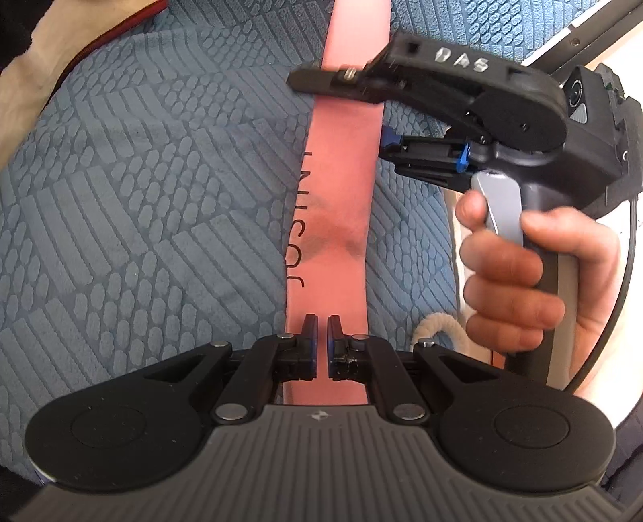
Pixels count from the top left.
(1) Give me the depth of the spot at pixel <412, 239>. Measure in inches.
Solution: 9.2
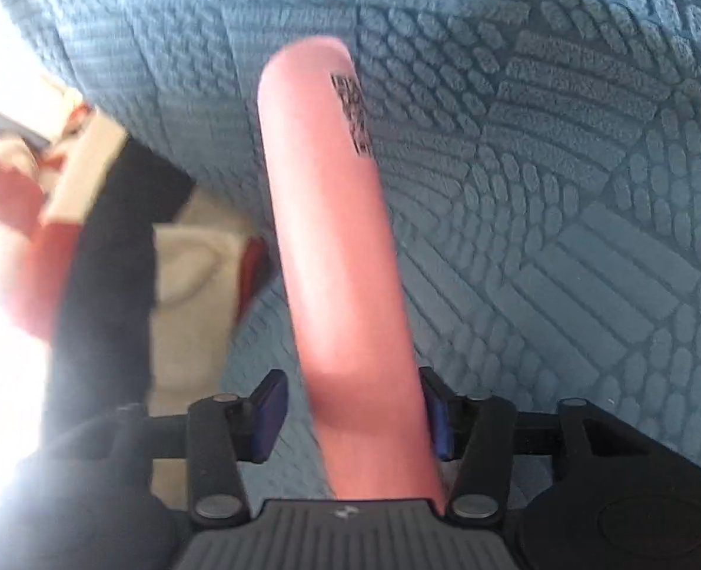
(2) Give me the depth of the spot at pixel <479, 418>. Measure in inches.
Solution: 3.4
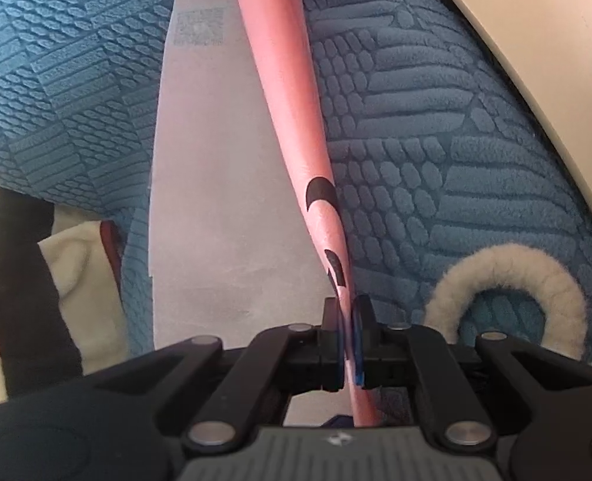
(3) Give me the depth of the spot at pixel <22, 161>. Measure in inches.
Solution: 13.2
